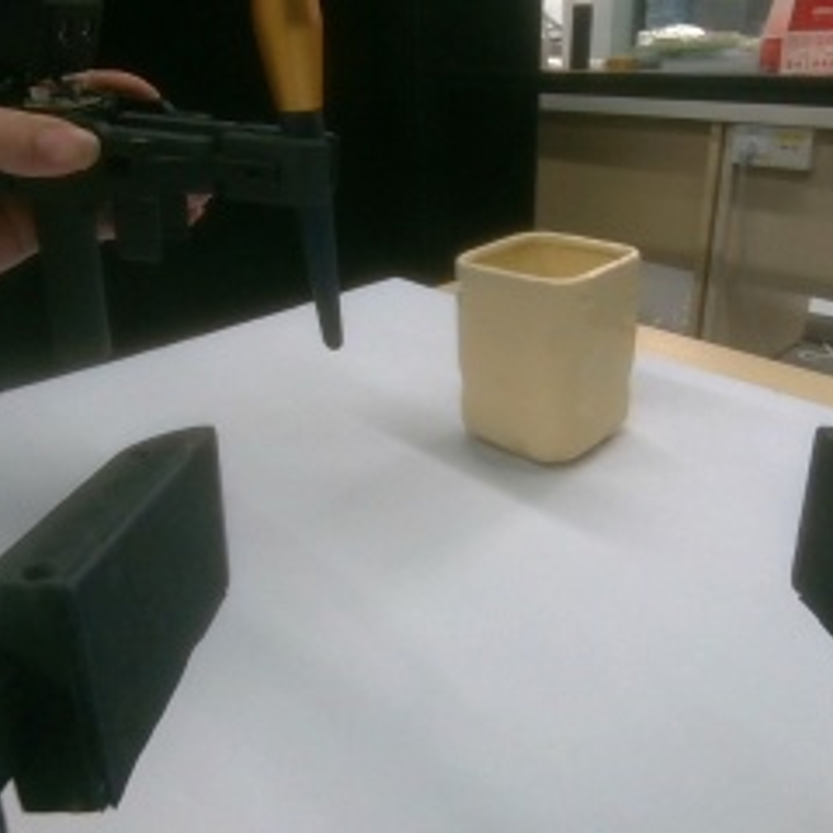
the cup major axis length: 14 cm.
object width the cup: 10 cm.
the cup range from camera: 39 cm.
